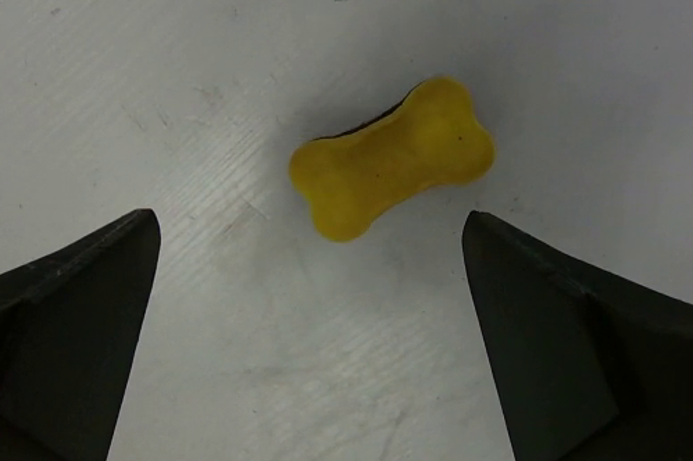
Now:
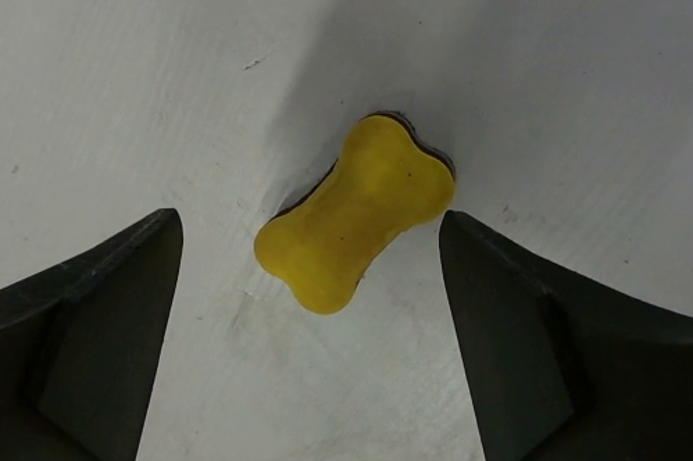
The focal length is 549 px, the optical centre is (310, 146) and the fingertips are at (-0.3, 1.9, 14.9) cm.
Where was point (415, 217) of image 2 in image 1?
[451, 176]
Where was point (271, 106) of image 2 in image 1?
[347, 39]
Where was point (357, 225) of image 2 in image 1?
[397, 168]
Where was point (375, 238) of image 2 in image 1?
[408, 184]
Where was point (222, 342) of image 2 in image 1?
[205, 246]
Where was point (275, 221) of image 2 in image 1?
[319, 142]
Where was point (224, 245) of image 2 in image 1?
[247, 153]
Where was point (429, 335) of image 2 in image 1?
[408, 292]
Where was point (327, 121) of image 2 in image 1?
[392, 72]
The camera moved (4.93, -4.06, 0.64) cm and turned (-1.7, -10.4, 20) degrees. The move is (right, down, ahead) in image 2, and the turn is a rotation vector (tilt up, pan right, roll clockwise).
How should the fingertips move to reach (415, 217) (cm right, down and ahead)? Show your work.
Same point in image 1: (451, 176)
Lens distortion: small
With the camera's turn undone = (451, 176) rotated by (1.7, 10.4, -20) degrees = (561, 90)
Shift in x = 561 - 415 = 146 px
Pixels from centre = 561 - 310 = 251 px
Depth = (focal length × move right - pixels from centre × move ahead) / shift = (549 × 4.93 - 251 × 0.64) / 146 = (2706.57 - 160.64) / 146 = 2545.93 / 146 = 17.4 cm
Right of the camera = (x - centre x) × depth / focal length = (415 - 310) × 17.4 / 549 = 3.3 cm
Down from the camera = (y - centre y) × depth / focal length = (217 - 146) × 17.4 / 549 = 2.3 cm
From the fingertips = (right, down, depth) - fingertips = (3.3, 2.3, 17.4) - (-0.3, 1.9, 14.9) = (3.6, 0.4, 2.5) cm
If I closed now, would that point be between the fingertips? no
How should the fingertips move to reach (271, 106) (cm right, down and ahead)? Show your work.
Same point in image 1: (347, 39)
Lens distortion: small
With the camera's turn undone = (347, 39) rotated by (1.7, 10.4, -20) degrees = (404, -4)
Shift in x = 404 - 271 = 133 px
Pixels from centre = 404 - 310 = 94 px
Depth = (focal length × move right - pixels from centre × move ahead) / shift = (549 × 4.93 - 94 × 0.64) / 133 = (2706.57 - 60.16) / 133 = 2646.41 / 133 = 19.9 cm
Right of the camera = (x - centre x) × depth / focal length = (271 - 310) × 19.9 / 549 = -1.4 cm
Down from the camera = (y - centre y) × depth / focal length = (106 - 146) × 19.9 / 549 = -1.4 cm
From the fingertips = (right, down, depth) - fingertips = (-1.4, -1.4, 19.9) - (-0.3, 1.9, 14.9) = (-1.1, -3.3, 5.0) cm
If I closed now, would that point be between the fingertips? no
